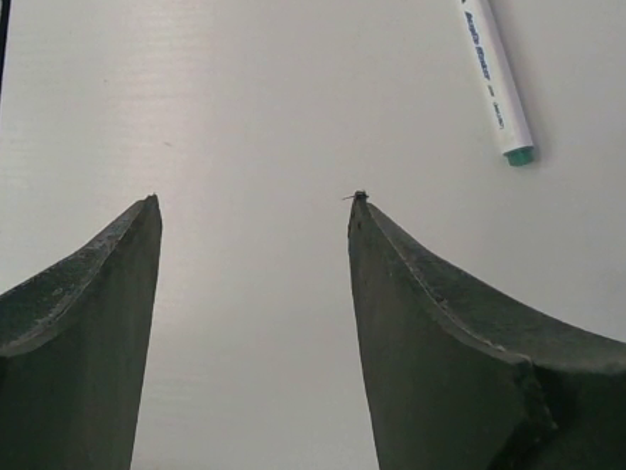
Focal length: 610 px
Operator: How far does the hand have to reach forward to get level with the small green cap located at (520, 158)? Report lengths in cm. Roughly is fine. Return JSON.
Robot: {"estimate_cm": 8}
Operator: Camera view: the small green cap located at (520, 158) left or right of the gripper? Return JSON.
Robot: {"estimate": "right"}
